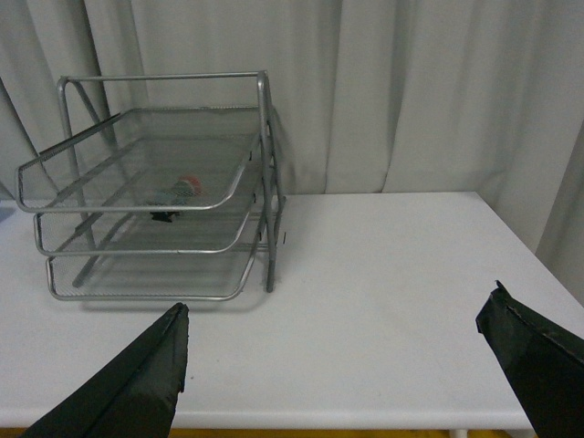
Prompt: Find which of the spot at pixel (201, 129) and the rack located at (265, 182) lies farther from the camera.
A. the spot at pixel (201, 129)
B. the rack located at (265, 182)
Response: A.

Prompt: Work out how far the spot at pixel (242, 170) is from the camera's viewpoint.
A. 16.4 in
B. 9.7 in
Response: A.

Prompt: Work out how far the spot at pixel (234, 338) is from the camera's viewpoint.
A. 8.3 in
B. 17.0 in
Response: B.

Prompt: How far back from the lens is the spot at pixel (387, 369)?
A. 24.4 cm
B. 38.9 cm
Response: B.

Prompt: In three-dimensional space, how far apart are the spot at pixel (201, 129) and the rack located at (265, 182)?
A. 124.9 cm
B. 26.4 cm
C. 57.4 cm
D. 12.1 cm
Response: B.

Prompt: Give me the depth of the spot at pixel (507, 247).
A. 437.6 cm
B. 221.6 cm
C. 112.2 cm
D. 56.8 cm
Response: D.

